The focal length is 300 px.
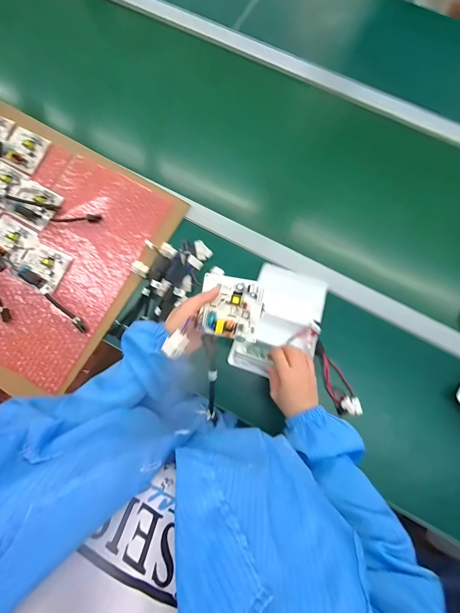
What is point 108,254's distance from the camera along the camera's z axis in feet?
2.001

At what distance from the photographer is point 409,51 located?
1090 millimetres

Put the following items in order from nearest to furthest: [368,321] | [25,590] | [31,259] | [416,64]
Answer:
[25,590] < [31,259] < [368,321] < [416,64]

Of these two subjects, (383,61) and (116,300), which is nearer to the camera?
(116,300)

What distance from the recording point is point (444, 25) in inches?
39.43

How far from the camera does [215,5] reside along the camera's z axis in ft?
2.955

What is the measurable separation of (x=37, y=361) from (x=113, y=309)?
0.555 ft

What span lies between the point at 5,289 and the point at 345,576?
68.1cm

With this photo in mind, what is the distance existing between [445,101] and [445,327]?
1.019 metres

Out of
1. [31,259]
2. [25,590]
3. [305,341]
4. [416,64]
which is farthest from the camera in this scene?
[416,64]

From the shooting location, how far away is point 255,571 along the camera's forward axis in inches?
7.63

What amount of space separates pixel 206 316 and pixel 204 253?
0.698 feet

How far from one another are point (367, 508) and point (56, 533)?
0.344 meters

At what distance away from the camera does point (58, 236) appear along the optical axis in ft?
2.028

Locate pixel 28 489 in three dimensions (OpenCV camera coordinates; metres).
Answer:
(-0.144, 0.131, 0.214)

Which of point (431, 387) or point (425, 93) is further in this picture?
point (425, 93)

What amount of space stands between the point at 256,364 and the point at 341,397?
169 mm

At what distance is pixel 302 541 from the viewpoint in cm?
23.6

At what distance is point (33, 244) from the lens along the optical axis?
0.592 meters

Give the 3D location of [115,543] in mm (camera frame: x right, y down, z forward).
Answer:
(-79, 163, 207)

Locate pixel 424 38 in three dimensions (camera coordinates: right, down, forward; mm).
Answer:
(679, -936, 1049)

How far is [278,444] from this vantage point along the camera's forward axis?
0.343 metres

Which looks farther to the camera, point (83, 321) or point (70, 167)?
point (70, 167)
